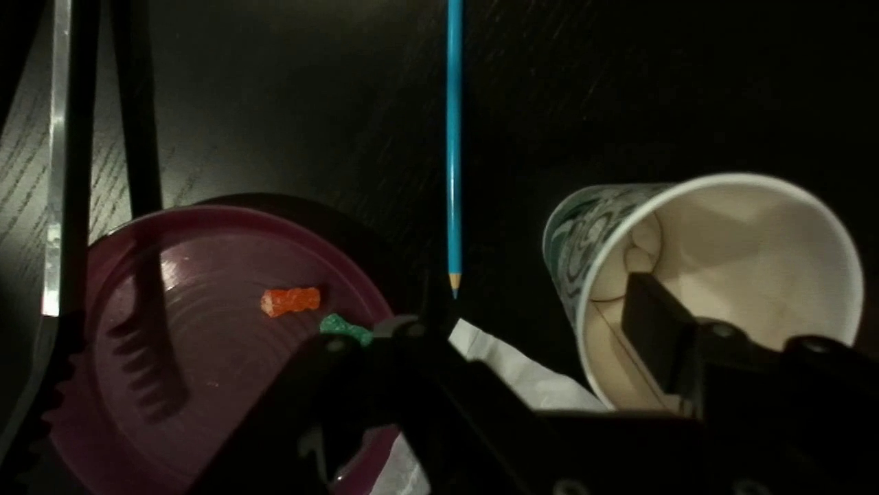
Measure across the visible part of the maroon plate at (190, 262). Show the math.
Real size: about 17.2 cm
Edges: (53, 441), (303, 228)
Apparent size = sqrt((303 - 53)^2 + (441 - 228)^2) = 328 px
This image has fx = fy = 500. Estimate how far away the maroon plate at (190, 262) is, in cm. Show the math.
Depth = focal length * real size / apparent size = 500 * 17.2 / 328 = 26.2 cm
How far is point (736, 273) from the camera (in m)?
0.208
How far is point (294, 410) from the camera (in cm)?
9.3
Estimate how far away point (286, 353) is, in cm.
26.9
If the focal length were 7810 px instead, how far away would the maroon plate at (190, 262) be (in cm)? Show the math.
Depth = focal length * real size / apparent size = 7810 * 17.2 / 328 = 409.5 cm
